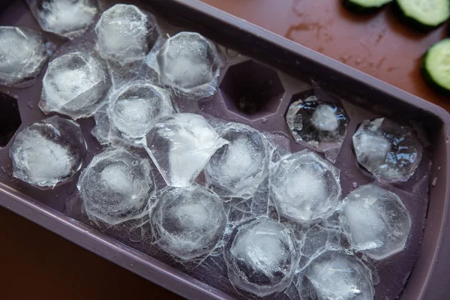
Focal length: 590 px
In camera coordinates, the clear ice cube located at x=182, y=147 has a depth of 20.2 cm.
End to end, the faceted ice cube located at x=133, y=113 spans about 2.9 cm.
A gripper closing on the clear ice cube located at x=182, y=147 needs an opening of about 2.4 cm.
